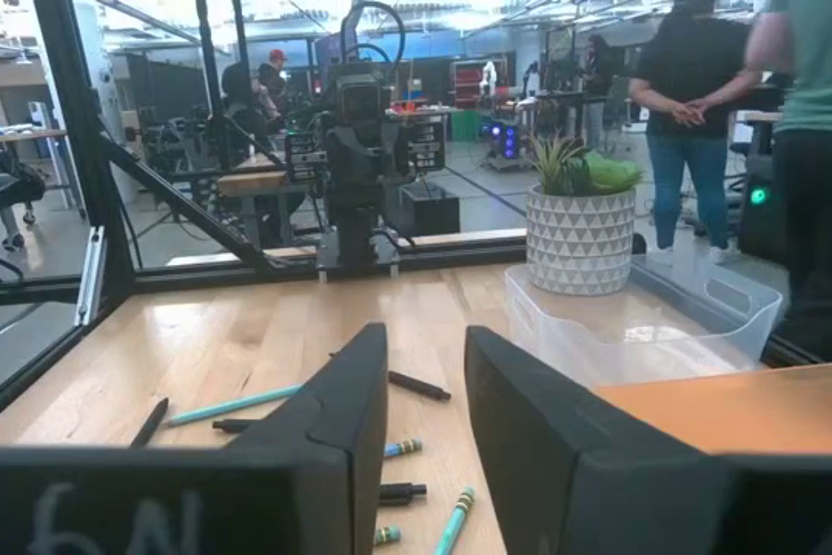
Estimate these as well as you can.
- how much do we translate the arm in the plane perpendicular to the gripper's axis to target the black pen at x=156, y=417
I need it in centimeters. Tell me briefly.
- Jog 20.1 cm to the left and 21.2 cm down.
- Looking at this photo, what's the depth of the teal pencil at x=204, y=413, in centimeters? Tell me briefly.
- Around 43.4 cm.
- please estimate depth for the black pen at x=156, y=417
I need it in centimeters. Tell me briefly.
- Roughly 43.1 cm.
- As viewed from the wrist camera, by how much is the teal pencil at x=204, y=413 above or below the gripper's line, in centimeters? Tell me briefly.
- 21.1 cm down in the tool frame.
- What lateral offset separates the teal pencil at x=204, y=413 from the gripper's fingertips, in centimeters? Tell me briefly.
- 16.1 cm to the left, roughly.
